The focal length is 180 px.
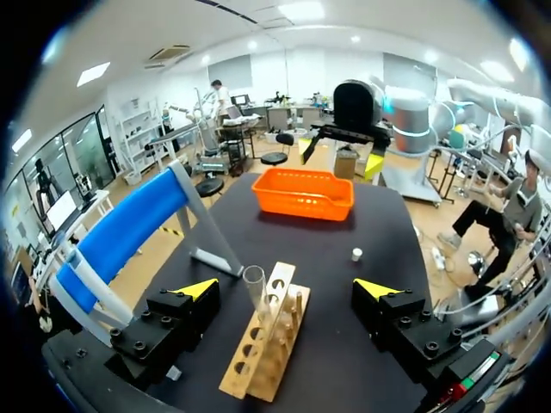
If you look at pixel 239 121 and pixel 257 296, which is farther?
pixel 239 121

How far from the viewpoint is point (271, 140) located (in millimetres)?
3536

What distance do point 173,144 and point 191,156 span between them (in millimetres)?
1236

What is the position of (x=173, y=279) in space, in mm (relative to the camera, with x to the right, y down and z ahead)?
(-283, 163, 385)

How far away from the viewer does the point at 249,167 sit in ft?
8.937

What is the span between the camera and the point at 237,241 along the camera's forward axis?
1.589ft

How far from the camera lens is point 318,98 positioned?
3190 millimetres

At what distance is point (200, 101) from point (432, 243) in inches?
143.41

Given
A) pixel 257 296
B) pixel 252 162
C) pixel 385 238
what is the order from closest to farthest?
pixel 257 296 < pixel 385 238 < pixel 252 162

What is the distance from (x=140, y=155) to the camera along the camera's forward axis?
311.2 centimetres

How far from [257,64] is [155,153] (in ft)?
12.648

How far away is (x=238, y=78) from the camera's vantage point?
170.67 inches

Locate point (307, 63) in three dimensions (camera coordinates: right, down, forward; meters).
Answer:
(0.622, -4.066, 3.585)

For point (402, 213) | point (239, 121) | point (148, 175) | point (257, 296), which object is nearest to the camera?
point (257, 296)

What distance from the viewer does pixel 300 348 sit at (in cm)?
26.3

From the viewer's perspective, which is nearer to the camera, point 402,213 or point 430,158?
point 402,213

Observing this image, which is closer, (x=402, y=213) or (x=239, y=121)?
(x=402, y=213)

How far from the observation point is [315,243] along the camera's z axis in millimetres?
463

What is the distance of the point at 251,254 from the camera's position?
447 mm

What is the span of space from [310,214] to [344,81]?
0.381 m

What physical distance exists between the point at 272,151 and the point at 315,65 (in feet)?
9.806

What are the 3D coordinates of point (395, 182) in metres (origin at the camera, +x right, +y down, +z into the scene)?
(1.403, -0.413, 1.980)

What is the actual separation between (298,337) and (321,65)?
17.658ft
